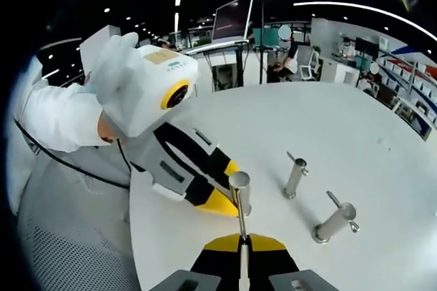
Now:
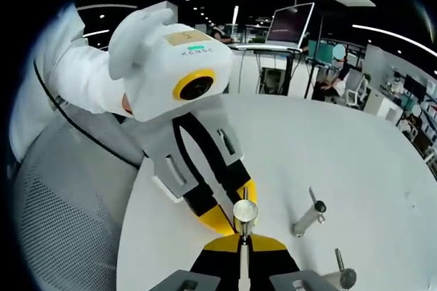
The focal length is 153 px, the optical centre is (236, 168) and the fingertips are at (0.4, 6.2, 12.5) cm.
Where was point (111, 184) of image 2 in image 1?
[108, 211]
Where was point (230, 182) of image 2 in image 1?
[216, 169]
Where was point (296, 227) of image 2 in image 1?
[287, 190]
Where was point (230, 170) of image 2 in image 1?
[213, 158]
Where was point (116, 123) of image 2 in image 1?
[95, 153]
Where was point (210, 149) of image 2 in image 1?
[192, 146]
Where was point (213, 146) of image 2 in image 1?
[193, 143]
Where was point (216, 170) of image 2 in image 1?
[200, 164]
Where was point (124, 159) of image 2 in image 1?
[114, 183]
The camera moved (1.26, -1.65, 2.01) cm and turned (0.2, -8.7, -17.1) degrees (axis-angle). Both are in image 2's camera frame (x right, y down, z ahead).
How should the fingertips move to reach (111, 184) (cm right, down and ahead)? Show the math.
In image 1: (108, 211)
Lens distortion: too large to triangulate
Estimated depth ≈ 18.1 cm
Right of the camera ≈ -19.9 cm
Down from the camera ≈ 2.5 cm
Offset = (right, down, depth) - fingertips = (-19.9, 2.5, 18.1) - (0.4, 6.2, 12.5) = (-20.3, -3.7, 5.6) cm
Between the fingers? no
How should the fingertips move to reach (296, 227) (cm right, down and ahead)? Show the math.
In image 1: (287, 190)
Lens distortion: too large to triangulate
Estimated depth ≈ 15.6 cm
Right of the camera ≈ 6.8 cm
Down from the camera ≈ 6.8 cm
Offset = (right, down, depth) - fingertips = (6.8, 6.8, 15.6) - (0.4, 6.2, 12.5) = (6.4, 0.6, 3.1) cm
Between the fingers? no
